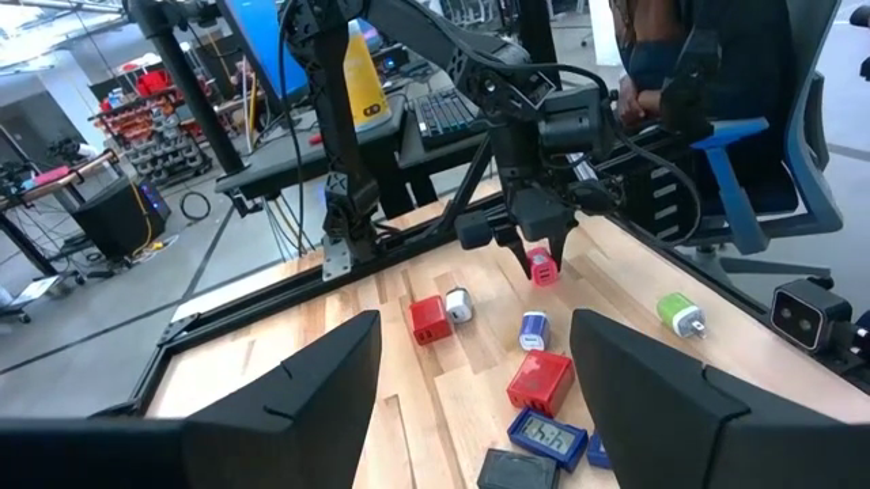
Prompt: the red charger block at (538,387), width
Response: about 1.9 inches

